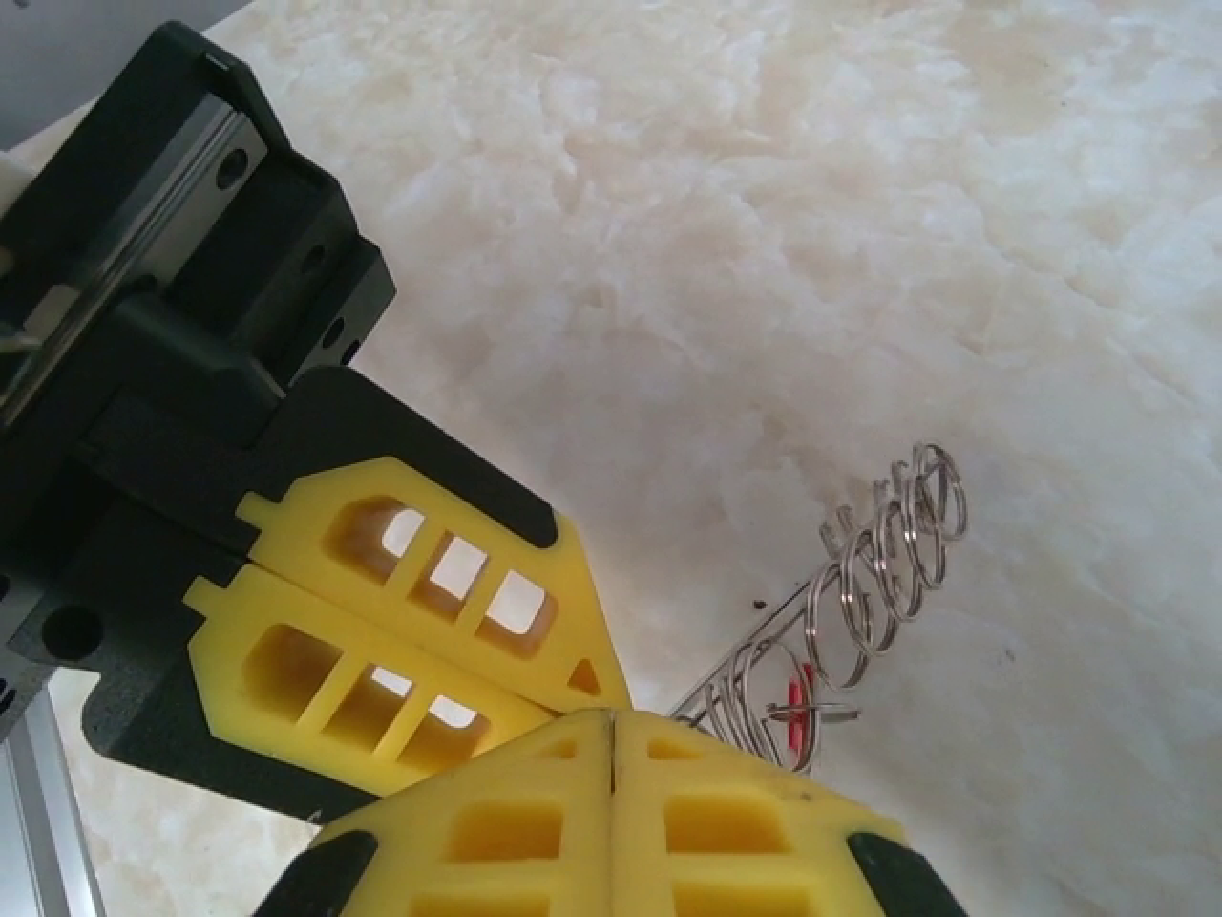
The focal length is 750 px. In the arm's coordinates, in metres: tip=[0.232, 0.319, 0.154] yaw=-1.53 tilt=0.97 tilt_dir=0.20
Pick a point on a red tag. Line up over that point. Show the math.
Red tag: pixel (791, 700)
Going straight down, the gripper lands at: (723, 821)
Gap right in the picture ≈ 0.023 m
Gap up in the picture ≈ 0.033 m
Picture right, in the arm's axes = (cos(yaw), sin(yaw)) = (cos(-1.53), sin(-1.53)) = (0.041, -0.999)
Picture up, in the arm's axes = (-sin(yaw), cos(yaw)) = (0.999, 0.041)
Move = gap right · picture right + gap up · picture up = 0.023 · (0.041, -0.999) + 0.033 · (0.999, 0.041) = (0.034, -0.022) m
New position = tip + move = (0.232, 0.319) + (0.034, -0.022) = (0.266, 0.297) m
Distance to move = √(0.034² + (-0.022)²) = 0.040 m
Lined up before the move (within 0.02 m)? 0.040 ≥ 0.02, so no
